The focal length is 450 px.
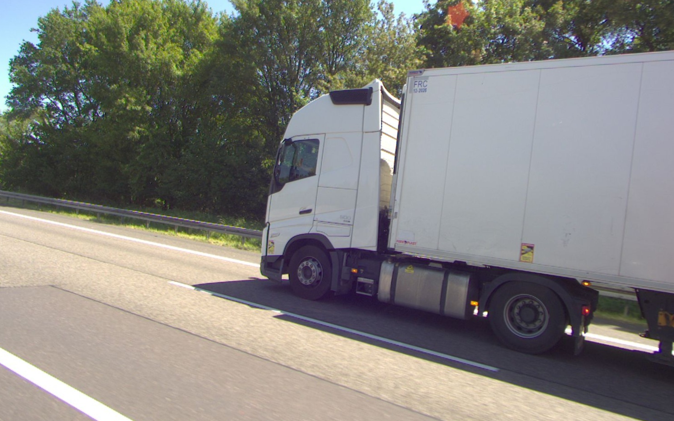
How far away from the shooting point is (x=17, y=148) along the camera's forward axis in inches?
1431

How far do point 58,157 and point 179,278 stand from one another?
1226 inches

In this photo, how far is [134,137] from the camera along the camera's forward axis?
26.4 meters

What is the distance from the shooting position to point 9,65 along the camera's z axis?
115ft

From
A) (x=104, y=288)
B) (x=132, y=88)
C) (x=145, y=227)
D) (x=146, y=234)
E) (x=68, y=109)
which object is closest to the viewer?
(x=104, y=288)

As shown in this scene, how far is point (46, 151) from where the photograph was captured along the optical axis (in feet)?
116

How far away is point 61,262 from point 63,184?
2723 centimetres

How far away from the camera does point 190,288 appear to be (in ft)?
26.6

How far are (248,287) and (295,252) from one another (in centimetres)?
133

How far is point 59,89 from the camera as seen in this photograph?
31.2 meters

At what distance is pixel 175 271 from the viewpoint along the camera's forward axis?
9.92m

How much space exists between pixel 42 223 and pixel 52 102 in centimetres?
2160

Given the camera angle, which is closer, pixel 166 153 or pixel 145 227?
pixel 145 227

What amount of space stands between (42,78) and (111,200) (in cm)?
1161

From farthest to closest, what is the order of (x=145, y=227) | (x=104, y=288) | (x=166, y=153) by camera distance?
(x=166, y=153), (x=145, y=227), (x=104, y=288)

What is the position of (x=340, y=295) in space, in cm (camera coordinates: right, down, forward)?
(6, 146, 798)

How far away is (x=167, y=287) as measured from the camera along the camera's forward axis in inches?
313

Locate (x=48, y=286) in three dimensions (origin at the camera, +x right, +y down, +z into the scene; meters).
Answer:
(-4.37, 1.11, 6.84)

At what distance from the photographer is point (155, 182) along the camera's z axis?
94.8 feet

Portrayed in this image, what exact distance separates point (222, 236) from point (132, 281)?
12.8m

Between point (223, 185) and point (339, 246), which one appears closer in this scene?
point (339, 246)

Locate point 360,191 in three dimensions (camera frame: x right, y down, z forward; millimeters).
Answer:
(390, -313, 7806)
